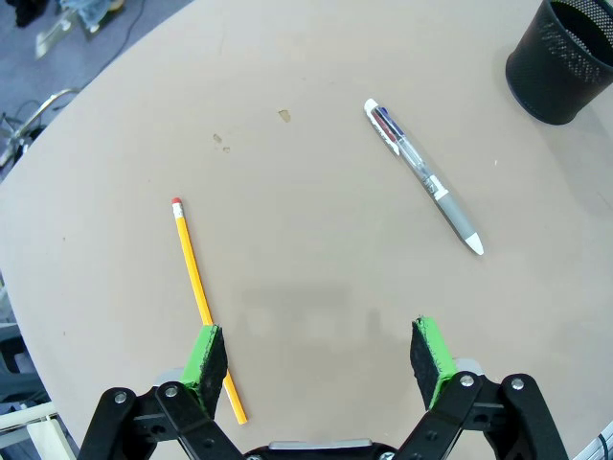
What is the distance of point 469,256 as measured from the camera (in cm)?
23.5

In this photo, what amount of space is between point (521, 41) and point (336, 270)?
23.9 centimetres

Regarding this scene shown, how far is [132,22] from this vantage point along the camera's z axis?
1453 mm

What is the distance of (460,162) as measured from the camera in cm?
24.3

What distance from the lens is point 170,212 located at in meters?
0.273

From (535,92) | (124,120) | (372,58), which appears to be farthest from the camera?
(124,120)

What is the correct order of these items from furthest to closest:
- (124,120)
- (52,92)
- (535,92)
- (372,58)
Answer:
(52,92) > (124,120) > (372,58) > (535,92)

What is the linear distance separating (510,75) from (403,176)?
138 mm

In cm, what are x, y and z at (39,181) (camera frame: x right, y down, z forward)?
(-29.8, -5.9, 30.3)

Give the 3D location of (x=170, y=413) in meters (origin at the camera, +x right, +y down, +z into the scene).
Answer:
(-0.039, 0.051, 0.084)

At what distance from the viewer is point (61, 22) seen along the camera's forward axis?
155.8 centimetres

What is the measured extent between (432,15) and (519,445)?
32.6 cm

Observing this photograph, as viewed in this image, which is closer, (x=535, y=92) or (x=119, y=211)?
(x=535, y=92)

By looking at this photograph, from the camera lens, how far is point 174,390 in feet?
0.305

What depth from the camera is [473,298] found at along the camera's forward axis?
0.231m

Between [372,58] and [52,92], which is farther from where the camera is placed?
[52,92]

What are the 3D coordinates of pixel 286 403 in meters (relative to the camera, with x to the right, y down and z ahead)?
(-0.015, 0.129, 0.242)

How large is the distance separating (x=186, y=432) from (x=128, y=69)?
35.1cm

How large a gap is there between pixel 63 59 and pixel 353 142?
2158 mm

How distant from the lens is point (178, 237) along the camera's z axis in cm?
26.9

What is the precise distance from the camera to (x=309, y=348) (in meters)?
0.245

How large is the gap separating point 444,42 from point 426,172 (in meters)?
0.129

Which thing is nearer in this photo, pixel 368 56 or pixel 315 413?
pixel 315 413
